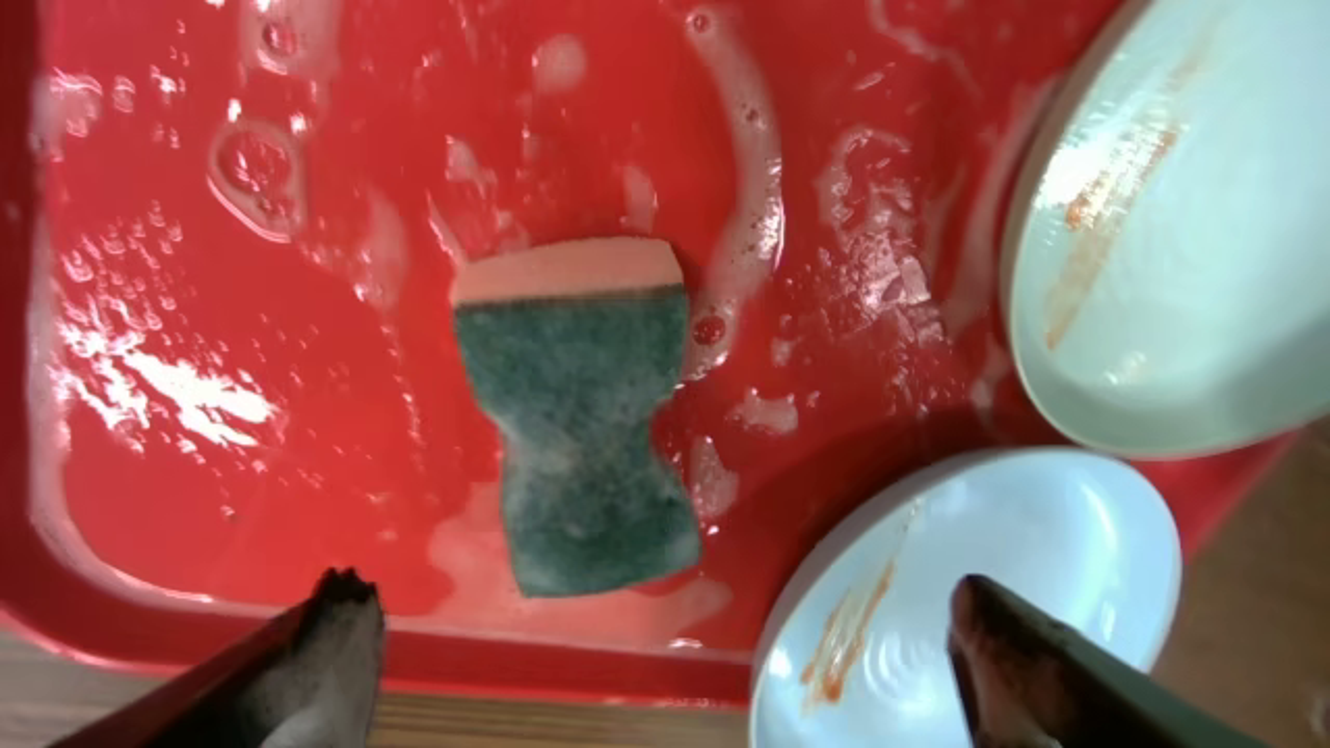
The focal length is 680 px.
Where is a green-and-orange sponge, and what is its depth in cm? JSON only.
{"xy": [578, 406], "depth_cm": 16.4}
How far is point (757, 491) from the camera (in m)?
0.231
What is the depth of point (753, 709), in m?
0.232
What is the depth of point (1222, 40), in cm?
18.0
